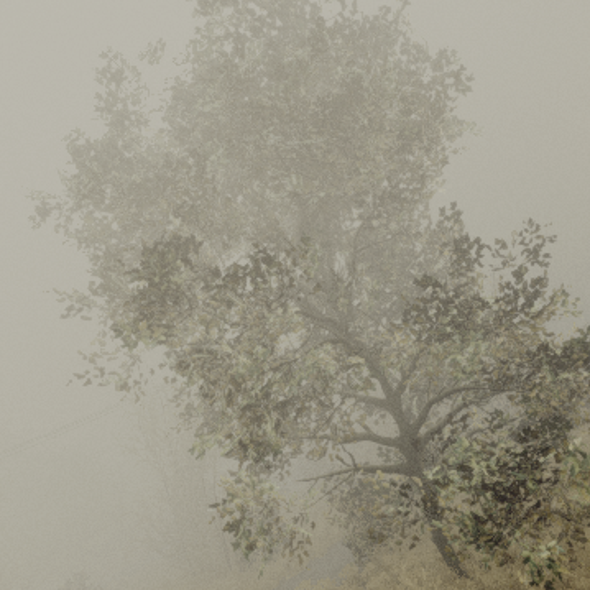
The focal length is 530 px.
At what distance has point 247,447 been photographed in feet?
32.4

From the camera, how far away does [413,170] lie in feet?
39.4

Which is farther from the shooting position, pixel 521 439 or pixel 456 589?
pixel 456 589

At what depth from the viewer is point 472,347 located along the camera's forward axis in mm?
10029

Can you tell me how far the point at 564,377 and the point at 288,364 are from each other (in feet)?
17.7

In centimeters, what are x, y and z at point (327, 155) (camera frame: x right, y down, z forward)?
(81, -320, 1174)

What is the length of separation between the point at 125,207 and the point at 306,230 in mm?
4539

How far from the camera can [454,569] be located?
497 inches

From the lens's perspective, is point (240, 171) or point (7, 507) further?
point (7, 507)

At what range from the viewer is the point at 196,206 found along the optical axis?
35.5 feet

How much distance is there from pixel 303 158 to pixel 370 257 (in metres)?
5.17

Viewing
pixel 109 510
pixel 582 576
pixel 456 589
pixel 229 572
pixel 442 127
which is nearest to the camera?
pixel 582 576

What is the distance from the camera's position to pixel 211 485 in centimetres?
3064

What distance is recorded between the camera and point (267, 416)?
9.74 m

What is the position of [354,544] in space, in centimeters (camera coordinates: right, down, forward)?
(201, 785, 1698)

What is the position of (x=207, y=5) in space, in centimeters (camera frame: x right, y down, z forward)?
(-166, -581, 1057)

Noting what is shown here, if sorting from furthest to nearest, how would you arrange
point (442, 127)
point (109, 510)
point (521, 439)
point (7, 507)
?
point (109, 510), point (7, 507), point (442, 127), point (521, 439)

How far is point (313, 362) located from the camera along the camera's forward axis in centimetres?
1075

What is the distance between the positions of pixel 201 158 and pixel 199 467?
1944 cm

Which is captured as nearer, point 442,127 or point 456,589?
point 456,589

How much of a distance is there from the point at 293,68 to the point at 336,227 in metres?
6.76

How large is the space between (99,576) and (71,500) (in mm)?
8774
